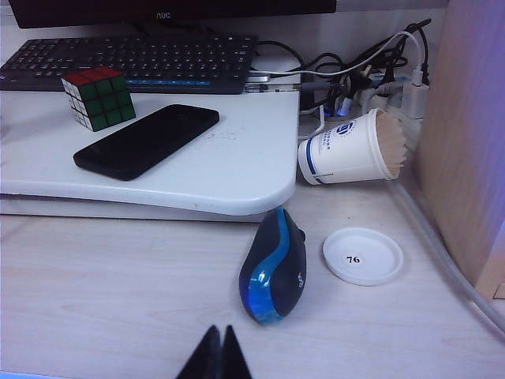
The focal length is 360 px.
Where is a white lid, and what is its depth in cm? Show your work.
Pixel: (363, 255)
Opposite edges: (323, 257), (403, 257)
Apparent span = 403 - 323 = 80 px
Actual span ≈ 7.1 cm
Depth = focal length · actual span / apparent span = 360 · 7.1 / 80 = 31.9 cm
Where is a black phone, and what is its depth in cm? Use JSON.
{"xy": [147, 140], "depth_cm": 39.3}
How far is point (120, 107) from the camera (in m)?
0.458
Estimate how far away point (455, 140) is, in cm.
31.4
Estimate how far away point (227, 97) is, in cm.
51.3
